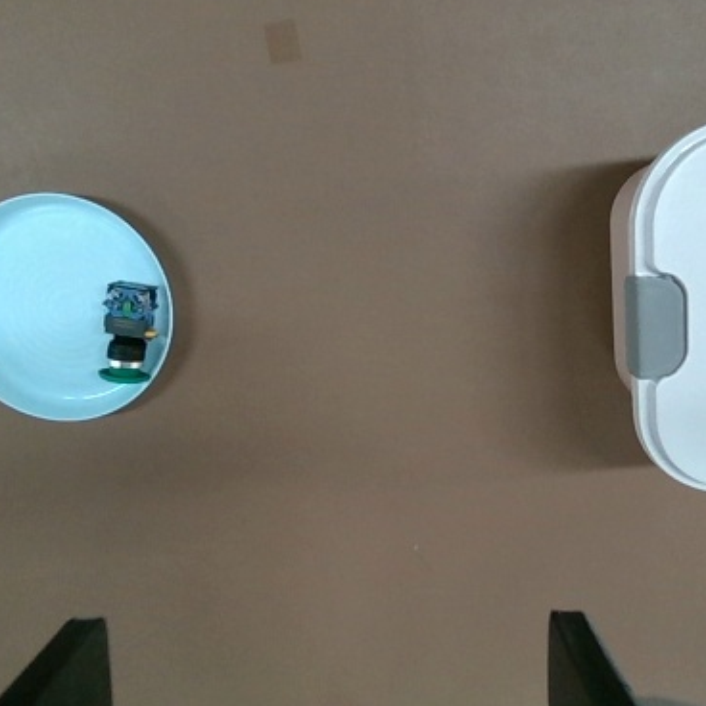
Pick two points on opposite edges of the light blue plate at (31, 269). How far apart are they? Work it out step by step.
Actual size ≈ 18.4 cm
Edges: (56, 194), (56, 419)
Size in pixels = 419 - 194 = 225 px
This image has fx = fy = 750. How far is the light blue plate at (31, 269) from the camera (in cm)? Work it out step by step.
Depth = focal length · actual size / size in pixels = 750 · 18.4 / 225 = 61.3 cm
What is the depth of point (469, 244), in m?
0.603
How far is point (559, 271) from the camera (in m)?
0.608
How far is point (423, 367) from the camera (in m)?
0.625
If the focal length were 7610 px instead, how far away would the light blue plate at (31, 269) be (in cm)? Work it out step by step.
Depth = focal length · actual size / size in pixels = 7610 · 18.4 / 225 = 622.3 cm
